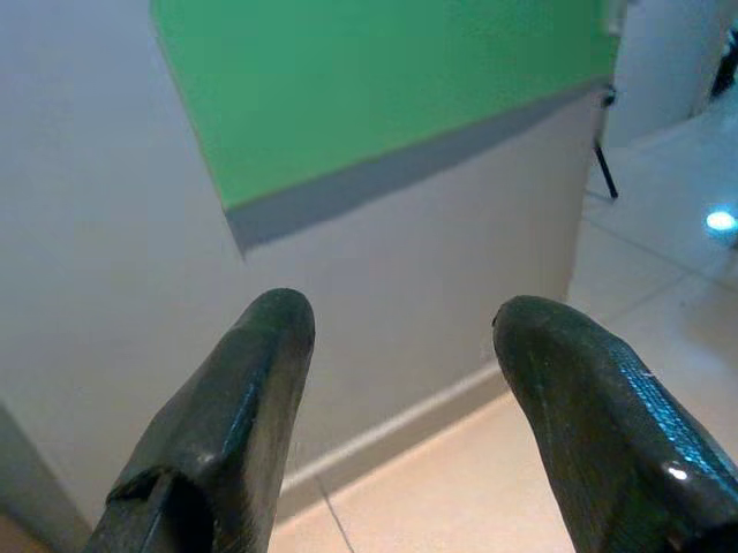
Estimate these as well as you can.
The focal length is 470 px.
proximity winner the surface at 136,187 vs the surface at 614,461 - the surface at 614,461
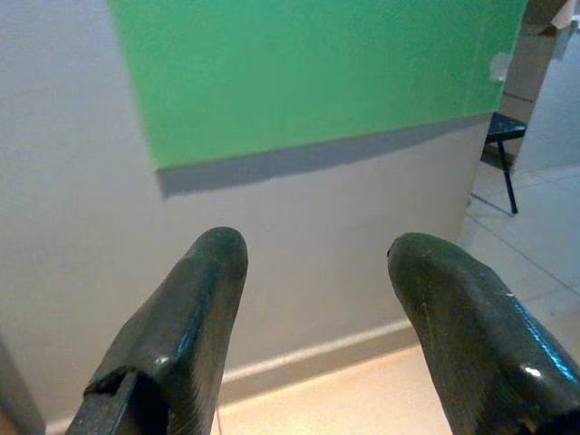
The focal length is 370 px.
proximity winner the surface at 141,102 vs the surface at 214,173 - the surface at 141,102
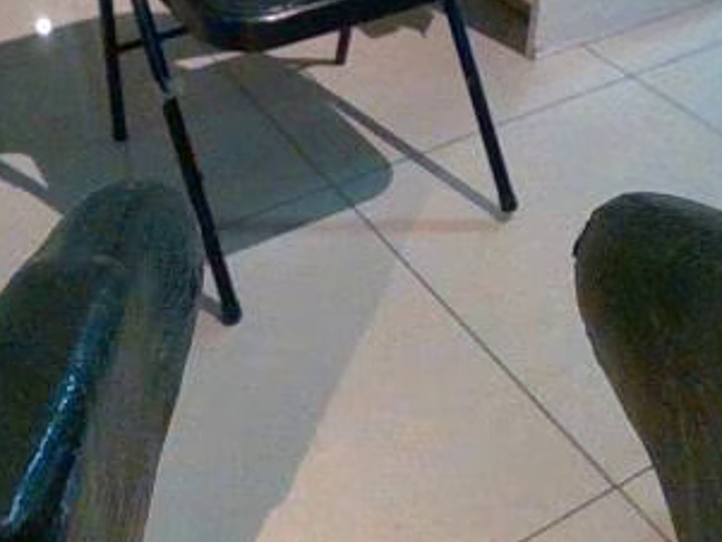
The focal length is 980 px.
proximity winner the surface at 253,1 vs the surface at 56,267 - the surface at 56,267
